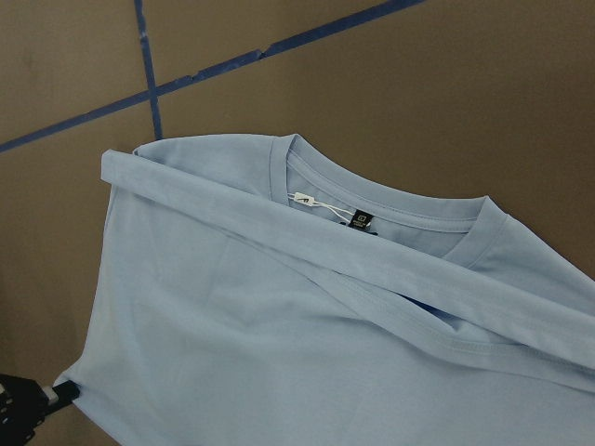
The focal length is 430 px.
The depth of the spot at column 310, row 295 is 37 centimetres.
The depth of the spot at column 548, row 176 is 29 centimetres.
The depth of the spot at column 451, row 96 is 32 centimetres.
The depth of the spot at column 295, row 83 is 36 centimetres.
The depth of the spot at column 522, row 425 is 30 centimetres.
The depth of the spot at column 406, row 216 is 33 centimetres.
